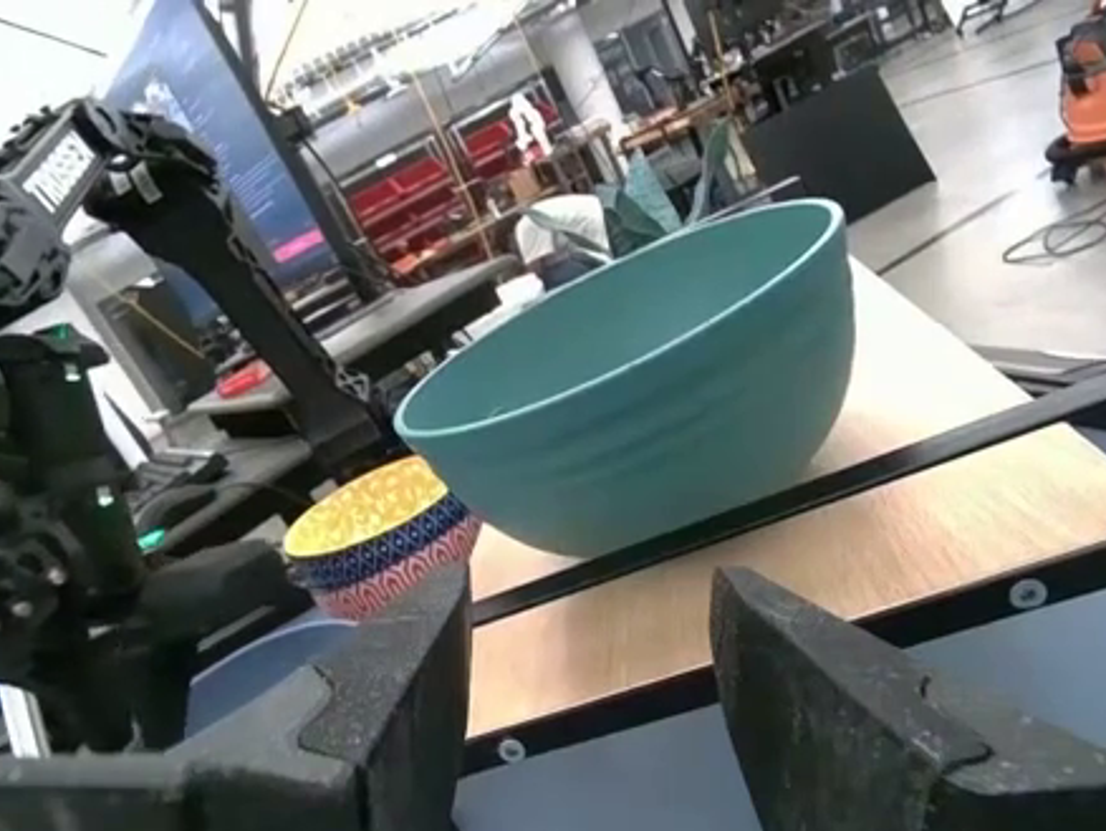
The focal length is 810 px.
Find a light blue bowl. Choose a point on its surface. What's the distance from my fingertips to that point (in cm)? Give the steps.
Where the fingertips would meet: pixel (600, 596), depth ≈ 10.9 cm
Light blue bowl: pixel (635, 412), depth ≈ 21.6 cm
Forward = object depth - fingertip depth = 21.6 - 10.9 = 10.7 cm
Right of the fingertips ≈ 1.9 cm
Down from the fingertips ≈ -3.0 cm
Distance = sqrt(forward^2 + right^2 + down^2) = sqrt(10.7^2 + 1.9^2 + (-3.0)^2) = 11.3 cm
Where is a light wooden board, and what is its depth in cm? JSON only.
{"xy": [1031, 501], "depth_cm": 20.5}
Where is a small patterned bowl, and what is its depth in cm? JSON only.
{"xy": [392, 526], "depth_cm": 46.9}
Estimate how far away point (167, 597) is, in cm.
37.3
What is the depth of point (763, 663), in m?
0.090
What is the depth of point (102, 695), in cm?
37.3
